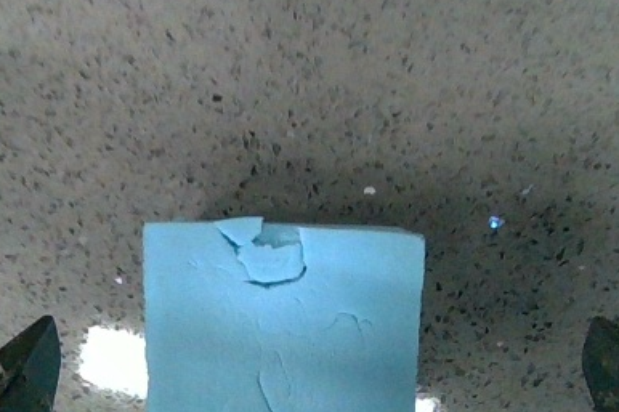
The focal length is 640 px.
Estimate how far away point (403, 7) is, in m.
0.191
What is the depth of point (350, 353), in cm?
12.9
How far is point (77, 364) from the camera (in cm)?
19.8
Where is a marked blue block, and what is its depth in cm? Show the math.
Position in the image: (281, 327)
Edges: (147, 358), (415, 369)
Size in pixels = √((415 − 147)² + (369 − 358)²) = 268 px
True size ≈ 5.5 cm
Distance from the camera = focal length × true size ÷ size in pixels = 640 × 5.5 ÷ 268 = 13.1 cm
